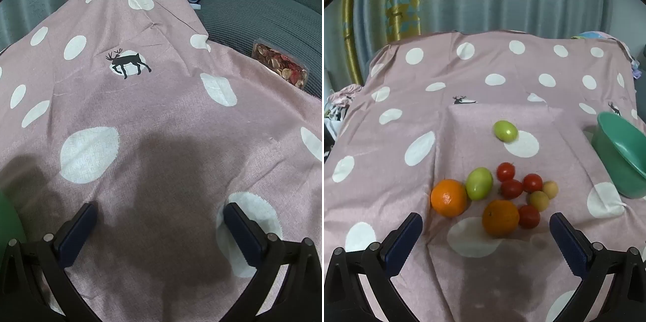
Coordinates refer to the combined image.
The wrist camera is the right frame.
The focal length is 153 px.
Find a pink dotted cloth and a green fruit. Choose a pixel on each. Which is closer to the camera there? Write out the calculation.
Pink dotted cloth: pixel (462, 82), depth ≈ 45.6 cm
Green fruit: pixel (479, 183), depth ≈ 19.0 cm
Depths: 19.0 < 45.6
Answer: green fruit
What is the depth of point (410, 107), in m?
0.351
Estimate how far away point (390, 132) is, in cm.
28.6
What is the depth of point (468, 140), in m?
0.276
